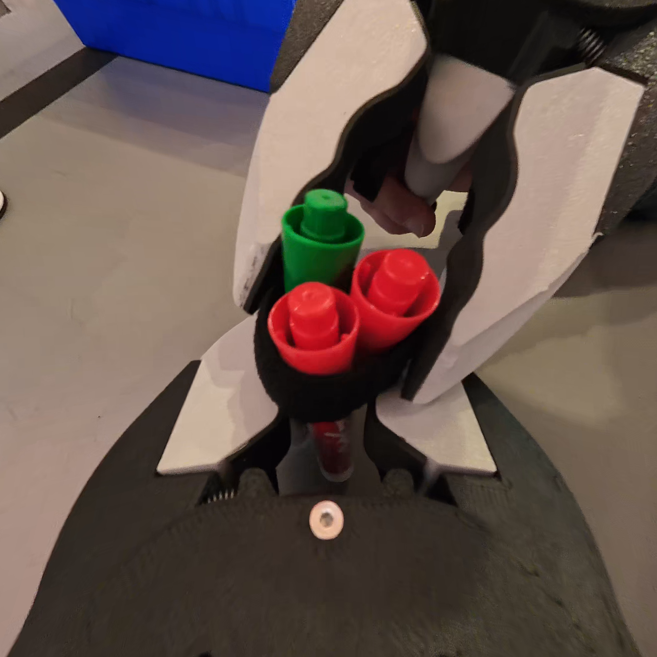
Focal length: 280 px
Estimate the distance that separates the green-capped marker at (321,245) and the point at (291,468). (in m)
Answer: Around 0.131 metres
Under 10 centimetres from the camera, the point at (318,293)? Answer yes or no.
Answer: Yes
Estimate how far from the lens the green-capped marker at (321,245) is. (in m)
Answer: Around 0.056 metres
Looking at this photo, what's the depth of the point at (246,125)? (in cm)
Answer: Around 26.5 centimetres
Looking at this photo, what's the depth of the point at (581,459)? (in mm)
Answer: Around 151 millimetres
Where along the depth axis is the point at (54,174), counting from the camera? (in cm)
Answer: Around 23.3 centimetres
